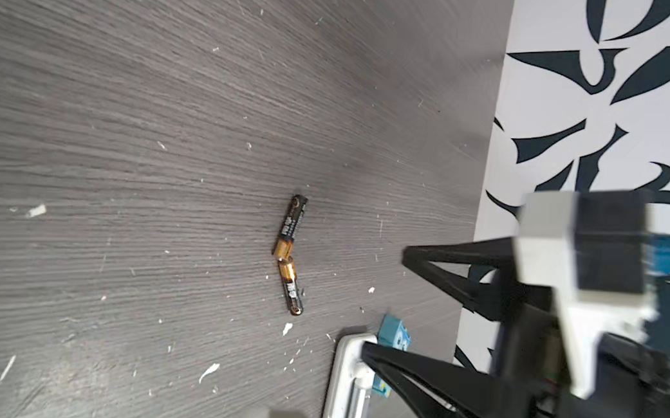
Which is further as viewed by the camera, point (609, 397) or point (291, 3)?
point (291, 3)

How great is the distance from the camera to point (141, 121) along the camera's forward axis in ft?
0.618

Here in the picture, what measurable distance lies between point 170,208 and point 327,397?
23.8 centimetres

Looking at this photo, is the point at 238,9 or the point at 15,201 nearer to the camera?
the point at 15,201

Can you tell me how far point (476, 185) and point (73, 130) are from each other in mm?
644

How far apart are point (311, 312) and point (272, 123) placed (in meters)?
0.147

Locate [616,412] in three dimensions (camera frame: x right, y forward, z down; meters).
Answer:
(0.138, 0.229, 0.095)

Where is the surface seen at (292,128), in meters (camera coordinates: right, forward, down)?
(-0.030, 0.287, -0.050)

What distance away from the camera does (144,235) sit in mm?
197

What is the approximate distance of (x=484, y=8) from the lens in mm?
623

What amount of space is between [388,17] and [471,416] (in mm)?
296

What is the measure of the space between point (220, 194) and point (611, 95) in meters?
0.723

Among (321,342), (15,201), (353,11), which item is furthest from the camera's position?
(321,342)

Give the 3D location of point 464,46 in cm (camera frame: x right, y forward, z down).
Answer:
(15.8, 57.1, -19.0)

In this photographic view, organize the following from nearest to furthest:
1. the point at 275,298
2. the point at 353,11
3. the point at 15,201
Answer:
the point at 15,201, the point at 275,298, the point at 353,11

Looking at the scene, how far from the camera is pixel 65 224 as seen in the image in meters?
0.164

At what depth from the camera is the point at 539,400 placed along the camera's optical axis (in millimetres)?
225

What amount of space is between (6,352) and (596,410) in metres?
0.270

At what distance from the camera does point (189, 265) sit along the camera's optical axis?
224 millimetres

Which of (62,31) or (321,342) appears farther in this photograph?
(321,342)

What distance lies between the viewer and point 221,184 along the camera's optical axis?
0.777 feet

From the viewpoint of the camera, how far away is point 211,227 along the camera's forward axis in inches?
9.20

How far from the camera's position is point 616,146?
2.404 feet
